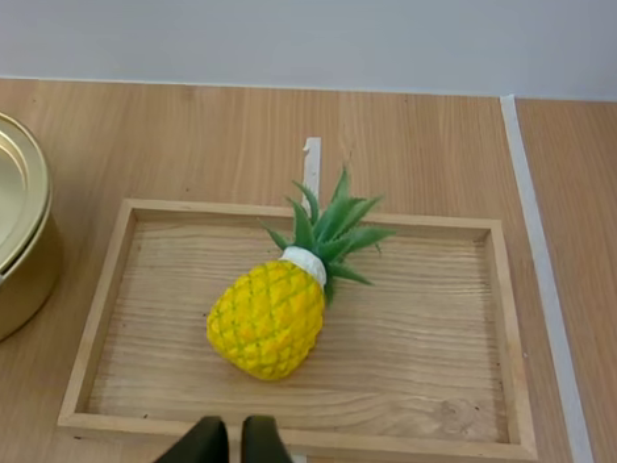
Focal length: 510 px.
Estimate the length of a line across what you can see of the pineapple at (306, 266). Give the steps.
Actual size ≈ 11.7 cm
Endpoints: (234, 363), (357, 199)
Size in pixels = √((357 − 234)² + (363 − 199)²) = 205 px
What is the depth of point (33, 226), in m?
0.283
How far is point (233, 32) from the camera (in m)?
0.400
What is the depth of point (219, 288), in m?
0.338
